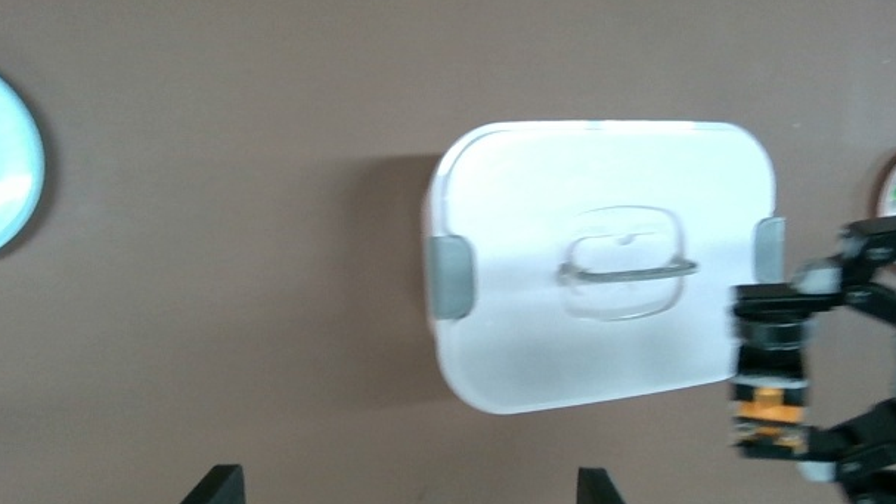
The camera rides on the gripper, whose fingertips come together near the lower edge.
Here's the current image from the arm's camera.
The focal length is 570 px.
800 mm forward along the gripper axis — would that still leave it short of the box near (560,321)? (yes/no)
No

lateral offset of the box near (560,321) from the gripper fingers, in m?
0.105 m to the right

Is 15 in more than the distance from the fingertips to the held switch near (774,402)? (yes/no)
Yes

